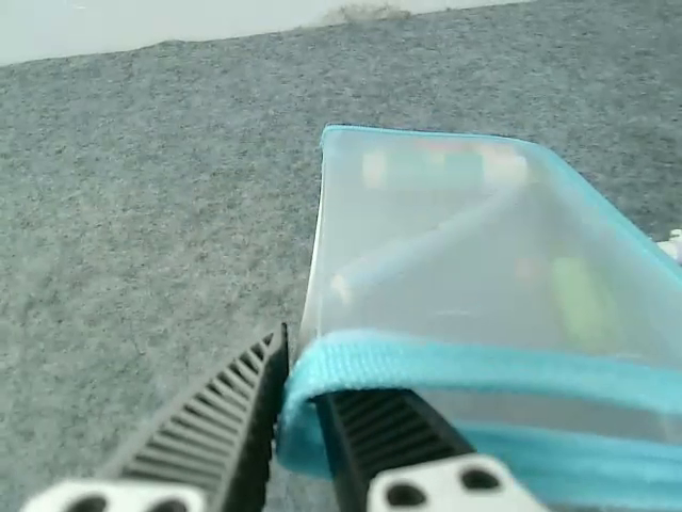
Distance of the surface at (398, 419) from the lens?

about 92 millimeters

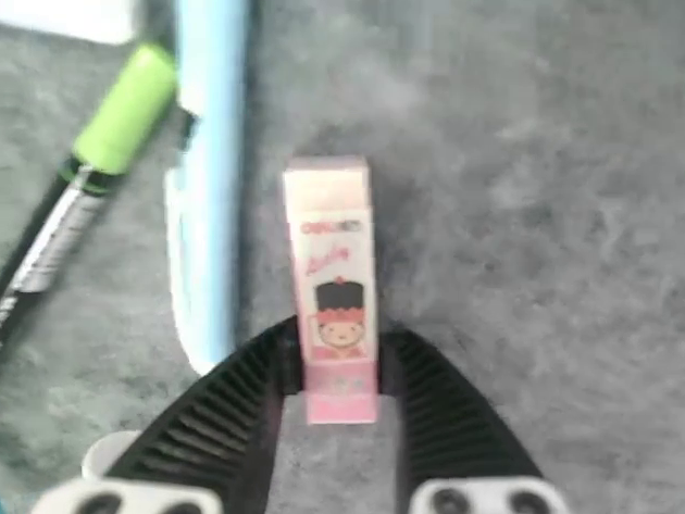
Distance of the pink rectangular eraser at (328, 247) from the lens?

about 100 millimeters

